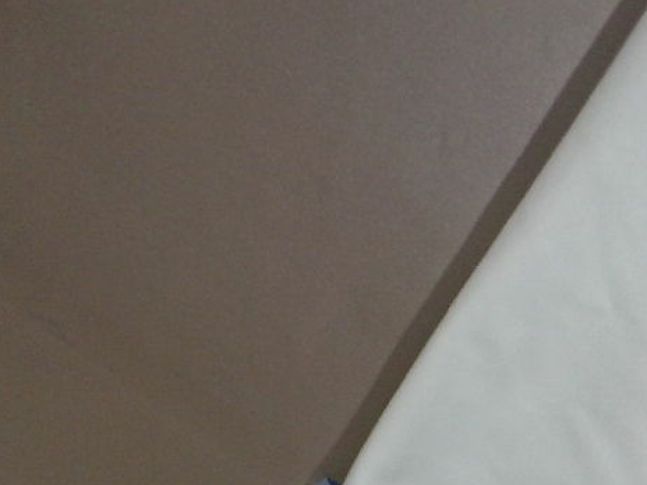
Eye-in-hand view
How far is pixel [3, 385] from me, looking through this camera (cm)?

Somewhere near 14.4 cm.

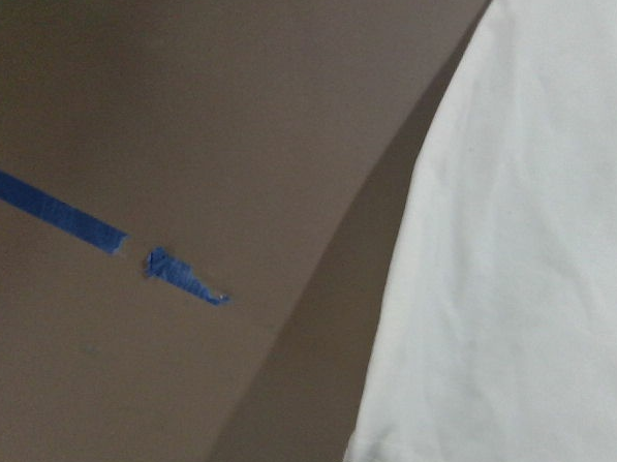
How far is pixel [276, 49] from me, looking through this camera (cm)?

Somewhere near 19.8 cm.

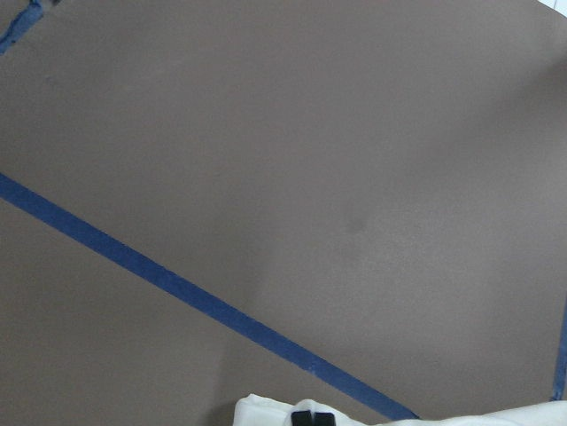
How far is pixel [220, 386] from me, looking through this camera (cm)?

Somewhere near 20.6 cm.

